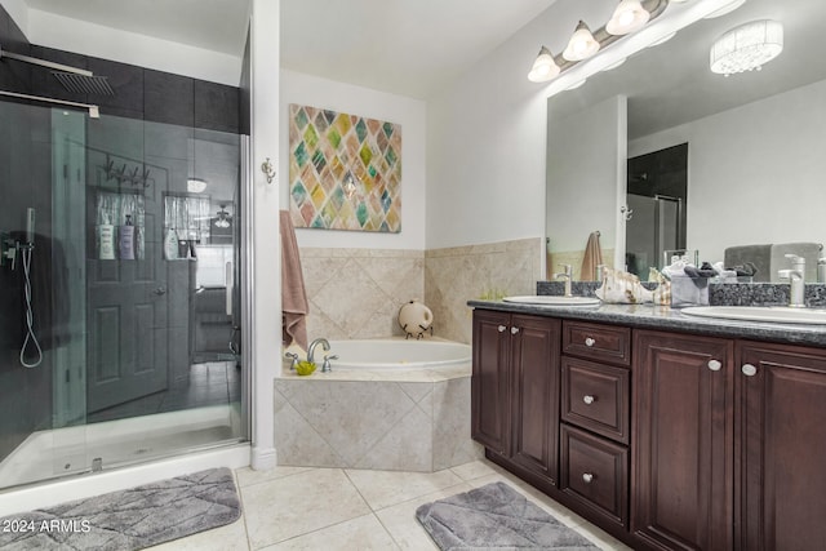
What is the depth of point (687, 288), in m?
1.636
